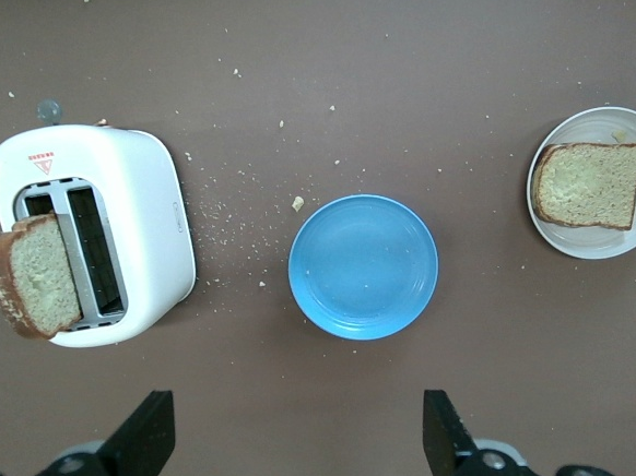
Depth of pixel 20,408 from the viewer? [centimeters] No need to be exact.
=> 62
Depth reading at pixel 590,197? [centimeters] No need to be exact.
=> 54
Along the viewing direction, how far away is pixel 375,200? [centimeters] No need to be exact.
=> 55
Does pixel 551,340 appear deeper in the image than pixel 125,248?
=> yes
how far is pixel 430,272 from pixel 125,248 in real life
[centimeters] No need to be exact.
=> 37
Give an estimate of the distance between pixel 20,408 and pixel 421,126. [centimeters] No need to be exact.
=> 69
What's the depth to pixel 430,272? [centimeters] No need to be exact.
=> 57
